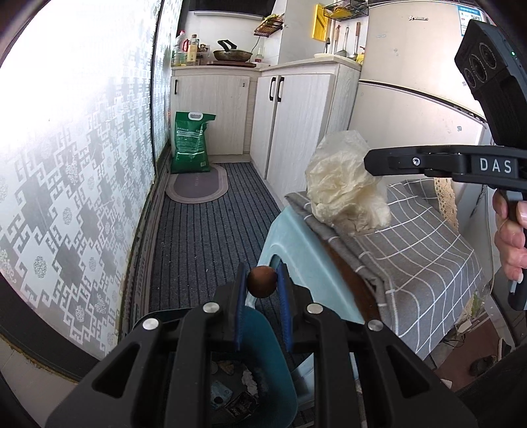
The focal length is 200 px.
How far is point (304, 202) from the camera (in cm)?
21.4
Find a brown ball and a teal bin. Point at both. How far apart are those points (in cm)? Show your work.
Brown ball: pixel (262, 281), depth ≈ 11.4 cm
Teal bin: pixel (277, 372), depth ≈ 26.0 cm
Offset across the image ≈ 21.7 cm
Depth offset = 26.0 − 11.4 = 14.6 cm
Total distance = √(offset across the image² + depth offset²) = √(21.7² + 14.6²) = 26.2 cm
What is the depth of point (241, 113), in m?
1.274
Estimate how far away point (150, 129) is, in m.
0.758
